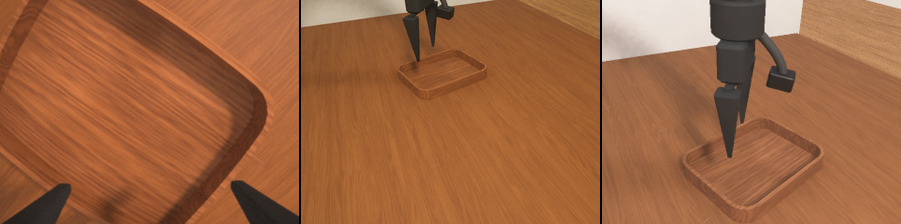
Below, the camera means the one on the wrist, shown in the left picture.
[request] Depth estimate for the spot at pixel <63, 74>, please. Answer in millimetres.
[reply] 192 millimetres
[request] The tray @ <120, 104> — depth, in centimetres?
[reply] 19.6 centimetres
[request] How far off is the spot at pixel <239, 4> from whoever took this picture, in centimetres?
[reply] 17.8 centimetres
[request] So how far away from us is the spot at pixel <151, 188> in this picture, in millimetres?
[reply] 210 millimetres
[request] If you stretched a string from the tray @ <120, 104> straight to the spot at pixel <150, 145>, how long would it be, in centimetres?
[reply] 4.6 centimetres
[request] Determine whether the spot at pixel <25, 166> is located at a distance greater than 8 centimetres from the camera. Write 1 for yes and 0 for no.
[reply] 1
